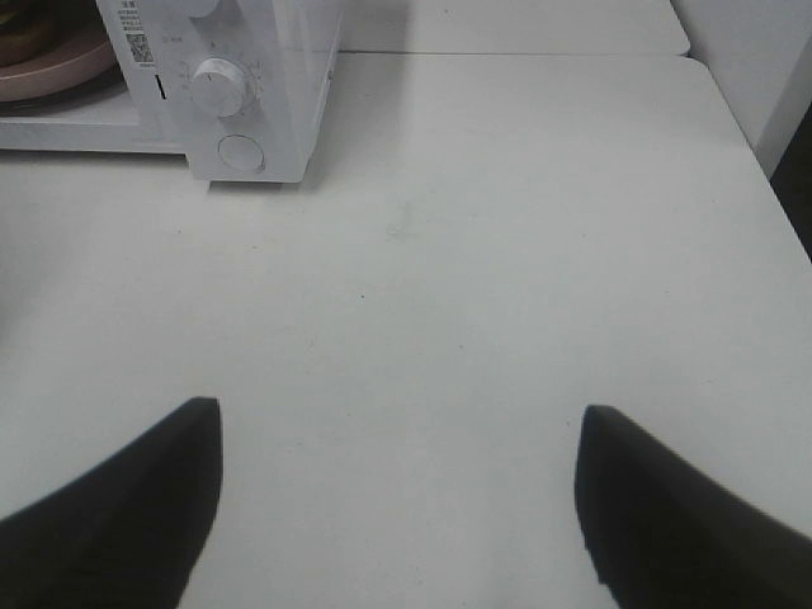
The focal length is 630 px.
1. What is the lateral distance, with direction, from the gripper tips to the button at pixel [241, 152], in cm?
left: 12.3
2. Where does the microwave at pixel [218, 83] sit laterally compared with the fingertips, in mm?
left: 123
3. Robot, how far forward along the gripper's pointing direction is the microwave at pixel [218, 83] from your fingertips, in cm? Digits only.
36.7
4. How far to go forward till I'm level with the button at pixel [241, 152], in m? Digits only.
0.414
